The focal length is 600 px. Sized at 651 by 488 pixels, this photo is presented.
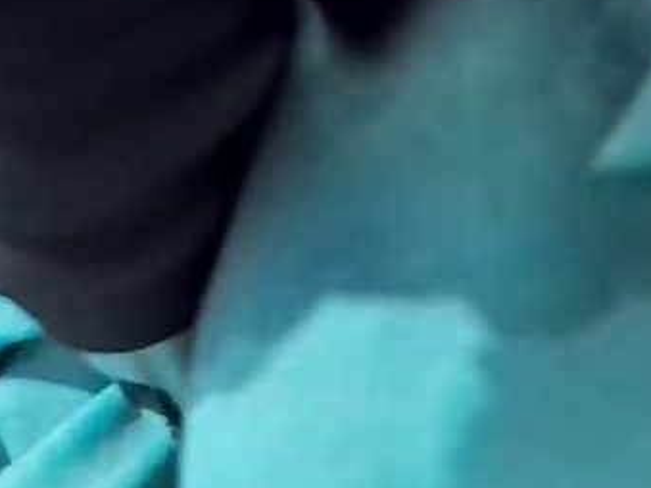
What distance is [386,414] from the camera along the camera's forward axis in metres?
0.09

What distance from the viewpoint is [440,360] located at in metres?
0.09

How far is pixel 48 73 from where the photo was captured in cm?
6.7

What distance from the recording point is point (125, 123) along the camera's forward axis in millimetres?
75

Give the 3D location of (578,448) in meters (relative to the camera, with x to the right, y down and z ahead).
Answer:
(0.034, 0.028, 0.084)

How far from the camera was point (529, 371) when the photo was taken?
0.09 m

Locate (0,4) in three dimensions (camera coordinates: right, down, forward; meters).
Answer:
(-0.032, -0.024, 0.059)

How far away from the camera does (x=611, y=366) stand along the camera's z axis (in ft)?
0.29

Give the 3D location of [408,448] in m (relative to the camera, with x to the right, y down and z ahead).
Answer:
(0.011, 0.028, 0.083)

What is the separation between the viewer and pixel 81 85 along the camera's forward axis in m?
0.07

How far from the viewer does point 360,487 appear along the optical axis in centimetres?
9.0

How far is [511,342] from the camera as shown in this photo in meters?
0.09
